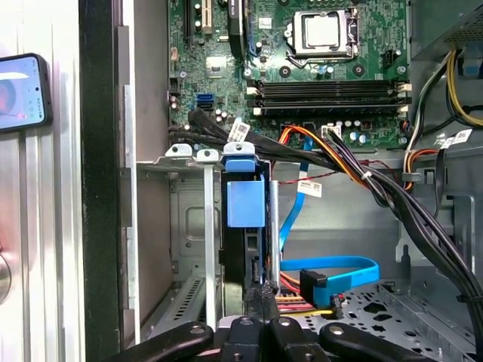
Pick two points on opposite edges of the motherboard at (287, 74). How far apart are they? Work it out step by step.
Physical span ≈ 24.2 cm
Endpoints: (170, 74), (407, 74)
Apparent span = 407 - 170 = 237 px
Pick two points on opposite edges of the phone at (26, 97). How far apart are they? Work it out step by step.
Physical span ≈ 7.9 cm
Endpoints: (26, 53), (26, 127)
Apparent span = 127 - 53 = 74 px
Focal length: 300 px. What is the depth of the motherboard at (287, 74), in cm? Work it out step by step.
Distance = focal length * physical span / apparent span = 300 * 24.2 / 237 = 30.6 cm
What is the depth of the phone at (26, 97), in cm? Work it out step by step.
Distance = focal length * physical span / apparent span = 300 * 7.9 / 74 = 32.0 cm
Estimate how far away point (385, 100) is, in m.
0.29
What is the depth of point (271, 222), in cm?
17.7
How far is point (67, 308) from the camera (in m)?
0.34
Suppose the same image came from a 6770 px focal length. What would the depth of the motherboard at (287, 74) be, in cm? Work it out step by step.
Distance = focal length * physical span / apparent span = 6770 * 24.2 / 237 = 691.3 cm
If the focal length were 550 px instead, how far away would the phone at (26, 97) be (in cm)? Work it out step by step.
Distance = focal length * physical span / apparent span = 550 * 7.9 / 74 = 58.7 cm
